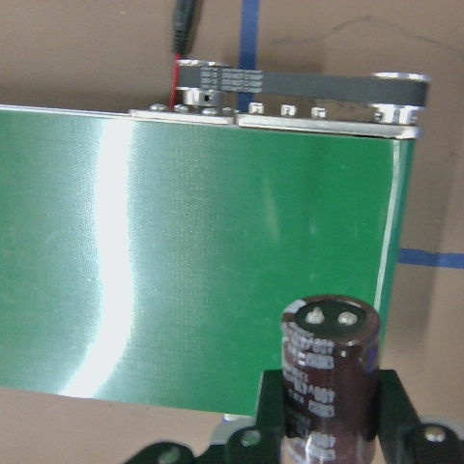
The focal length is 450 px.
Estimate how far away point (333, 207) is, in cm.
20.7
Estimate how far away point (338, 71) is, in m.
0.252
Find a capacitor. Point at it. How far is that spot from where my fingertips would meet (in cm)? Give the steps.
Where the fingertips would meet: pixel (328, 397), depth ≈ 16.0 cm
Capacitor: pixel (330, 331), depth ≈ 13.2 cm
Forward = object depth − fingertip depth = 13.2 − 16.0 = -2.8 cm
Right of the fingertips ≈ -0.1 cm
Down from the fingertips ≈ -3.0 cm
Distance = √(forward² + right² + down²) = √((-2.8)² + (-0.1)² + (-3.0)²) = 4.1 cm
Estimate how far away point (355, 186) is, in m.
0.203
